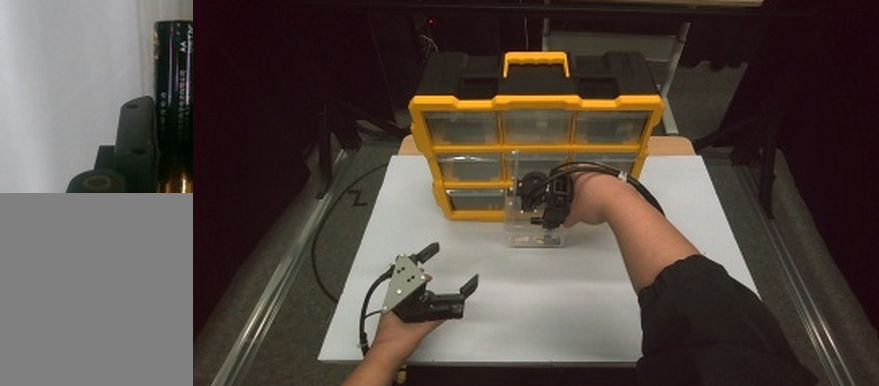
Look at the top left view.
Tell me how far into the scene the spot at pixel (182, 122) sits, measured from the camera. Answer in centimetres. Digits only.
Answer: 10.2
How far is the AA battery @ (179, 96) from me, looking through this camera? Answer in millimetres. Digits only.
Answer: 103
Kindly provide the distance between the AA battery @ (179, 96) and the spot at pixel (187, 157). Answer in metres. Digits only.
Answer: 0.018
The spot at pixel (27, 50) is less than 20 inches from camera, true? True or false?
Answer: True
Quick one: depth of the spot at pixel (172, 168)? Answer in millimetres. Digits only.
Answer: 102
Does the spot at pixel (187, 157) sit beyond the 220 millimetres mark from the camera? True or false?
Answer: False
